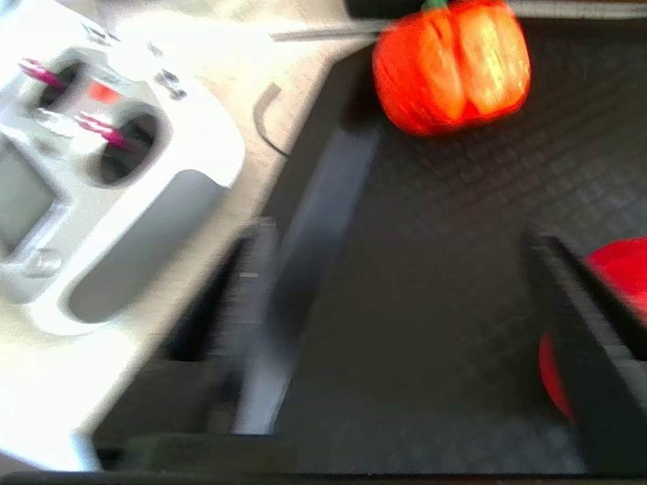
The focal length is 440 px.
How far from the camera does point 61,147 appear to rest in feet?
0.944

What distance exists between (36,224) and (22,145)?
72 millimetres

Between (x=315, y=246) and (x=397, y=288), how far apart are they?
57 mm

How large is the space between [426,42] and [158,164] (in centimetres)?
16.9

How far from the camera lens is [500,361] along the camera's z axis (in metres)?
0.214

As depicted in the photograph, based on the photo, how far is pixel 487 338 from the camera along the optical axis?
222 mm

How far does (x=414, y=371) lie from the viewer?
228mm

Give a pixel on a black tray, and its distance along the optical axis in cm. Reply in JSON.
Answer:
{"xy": [602, 135], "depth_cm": 24.9}

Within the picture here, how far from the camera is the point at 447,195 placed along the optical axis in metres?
0.268

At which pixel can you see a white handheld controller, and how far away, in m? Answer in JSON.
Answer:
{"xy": [63, 181], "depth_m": 0.273}

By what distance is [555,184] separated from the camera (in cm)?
24.6

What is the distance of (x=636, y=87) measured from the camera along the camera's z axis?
0.831 ft

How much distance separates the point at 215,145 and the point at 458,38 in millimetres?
159

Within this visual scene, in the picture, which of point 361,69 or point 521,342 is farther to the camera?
point 361,69

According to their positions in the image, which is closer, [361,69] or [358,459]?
[358,459]

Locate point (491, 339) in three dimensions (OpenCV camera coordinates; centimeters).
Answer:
(8.8, 5.1, 22.1)

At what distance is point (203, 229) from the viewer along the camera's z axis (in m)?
0.304

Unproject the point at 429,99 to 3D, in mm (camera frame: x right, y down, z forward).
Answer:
(64, -86, 257)
